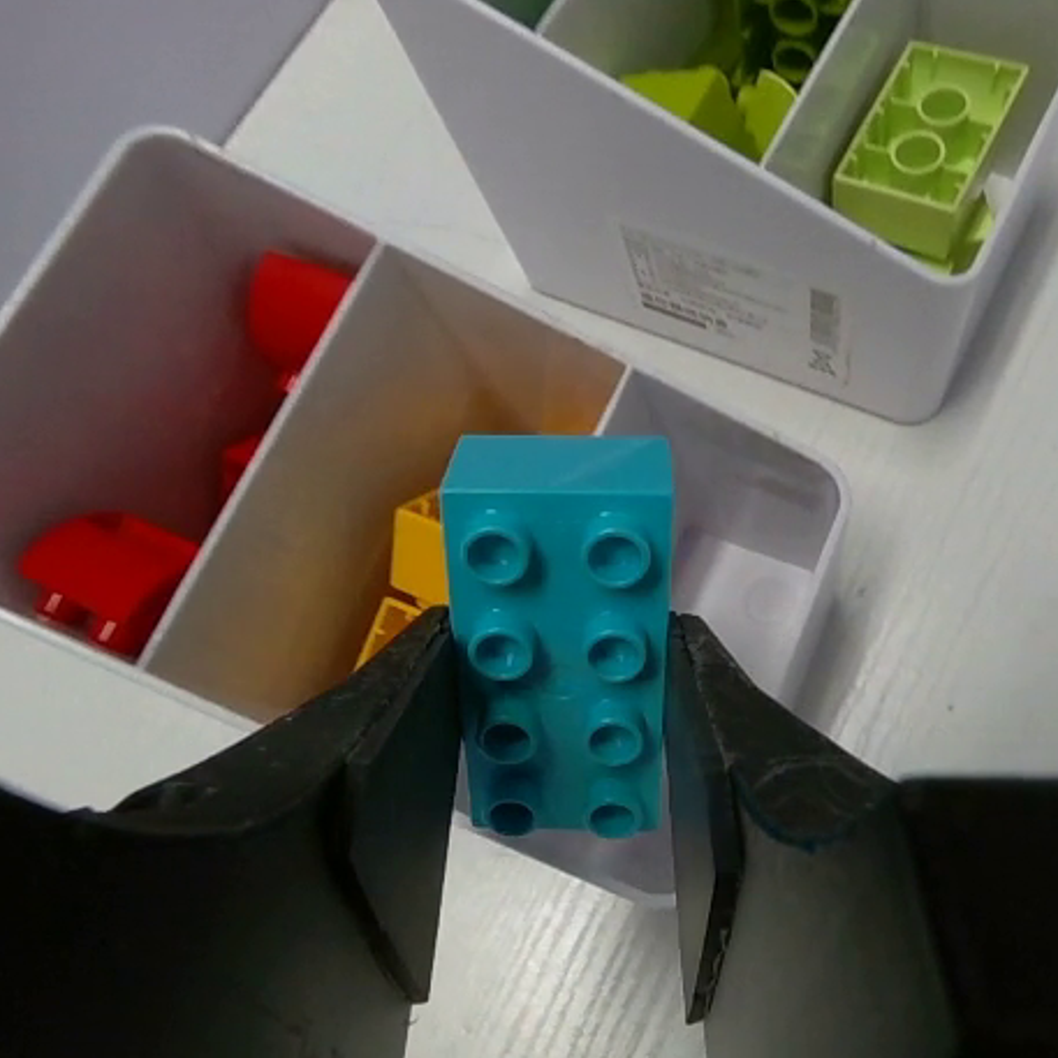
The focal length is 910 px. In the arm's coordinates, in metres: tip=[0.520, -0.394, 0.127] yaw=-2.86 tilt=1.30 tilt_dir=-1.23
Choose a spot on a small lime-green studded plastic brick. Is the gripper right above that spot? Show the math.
Small lime-green studded plastic brick: pixel (906, 181)
Spot straight below the gripper: (565, 634)
Error right in the picture ~ 0.073 m
Error up in the picture ~ 0.127 m
Picture right, in the arm's axes = (cos(yaw), sin(yaw)) = (cos(-2.86), sin(-2.86)) = (-0.961, -0.278)
Picture up, in the arm's axes = (-sin(yaw), cos(yaw)) = (0.278, -0.961)
Move = error right * picture right + error up * picture up = 0.073 * (-0.961, -0.278) + 0.127 * (0.278, -0.961) = (-0.035, -0.142) m
New position = tip + move = (0.520, -0.394) + (-0.035, -0.142) = (0.485, -0.536) m
Length of the move = sqrt((-0.035)**2 + (-0.142)**2) = 0.146 m
Lined up (within 0.02 m)? 0.146 >= 0.02, so no
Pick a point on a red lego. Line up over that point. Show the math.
Red lego: pixel (109, 570)
Spot straight below the gripper: (565, 634)
Error right in the picture ~ -0.089 m
Error up in the picture ~ 0.016 m
Picture right, in the arm's axes = (cos(yaw), sin(yaw)) = (cos(-2.86), sin(-2.86)) = (-0.961, -0.278)
Picture up, in the arm's axes = (-sin(yaw), cos(yaw)) = (0.278, -0.961)
Move = error right * picture right + error up * picture up = -0.089 * (-0.961, -0.278) + 0.016 * (0.278, -0.961) = (0.090, 0.009) m
New position = tip + move = (0.520, -0.394) + (0.090, 0.009) = (0.610, -0.385) m
Length of the move = sqrt(0.090**2 + 0.009**2) = 0.090 m
Lined up before moving (within 0.02 m)? 0.090 >= 0.02, so no
